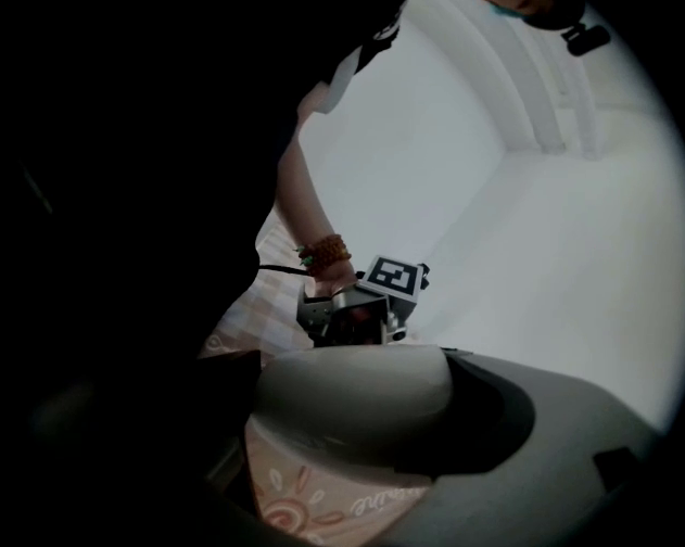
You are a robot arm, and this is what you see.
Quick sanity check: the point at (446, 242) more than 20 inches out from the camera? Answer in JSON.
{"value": true}
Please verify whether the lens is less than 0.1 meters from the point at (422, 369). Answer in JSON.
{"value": true}
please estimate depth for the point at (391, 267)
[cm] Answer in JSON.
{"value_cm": 19.0}
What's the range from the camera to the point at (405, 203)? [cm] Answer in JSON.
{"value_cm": 67.3}
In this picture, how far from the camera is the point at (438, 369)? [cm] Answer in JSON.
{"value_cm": 7.0}
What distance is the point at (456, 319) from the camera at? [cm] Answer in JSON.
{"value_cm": 51.6}
